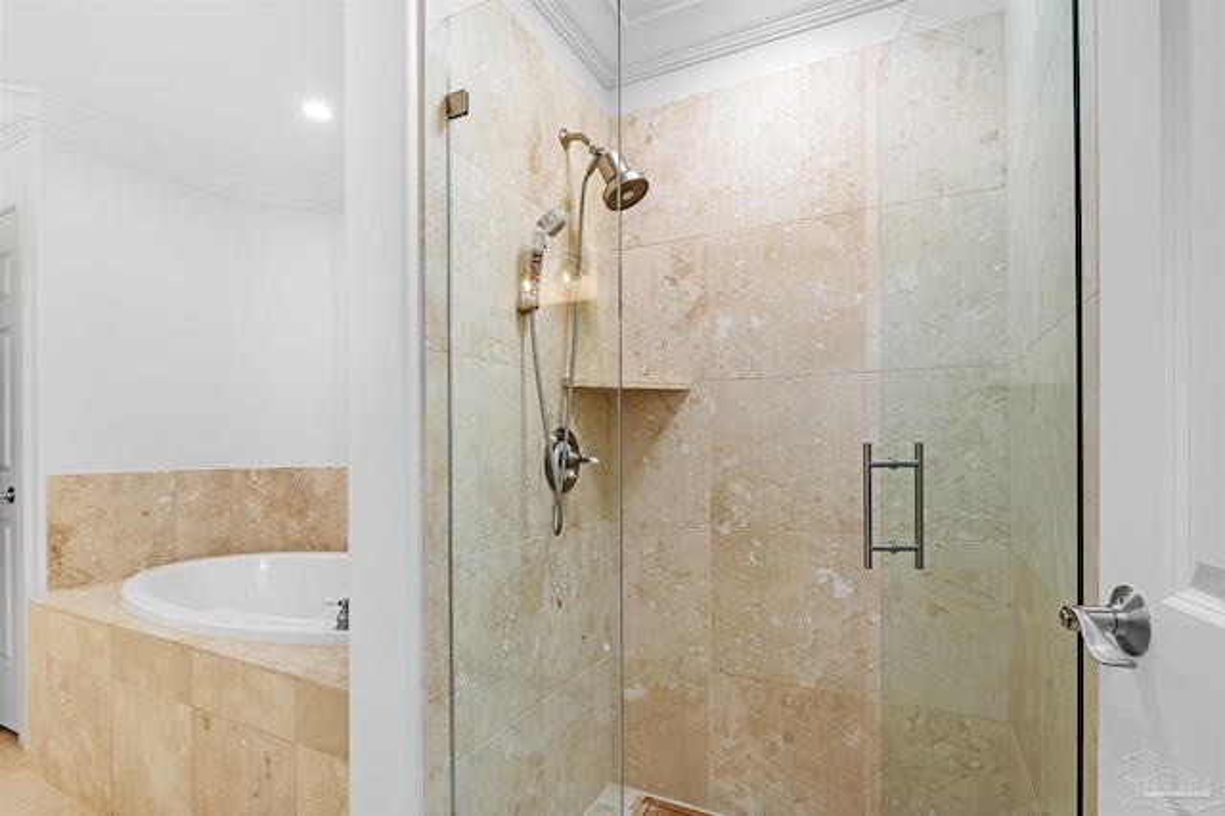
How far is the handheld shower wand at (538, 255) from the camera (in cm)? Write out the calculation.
Opposite edges: (557, 208), (521, 314)
Physical size ≈ 23.8 cm
Size in pixels = sqrt((557 - 521)^2 + (314 - 208)^2) = 112 px
Focal length ≈ 610 px
Depth = focal length * physical size / size in pixels = 610 * 23.8 / 112 = 129.6 cm
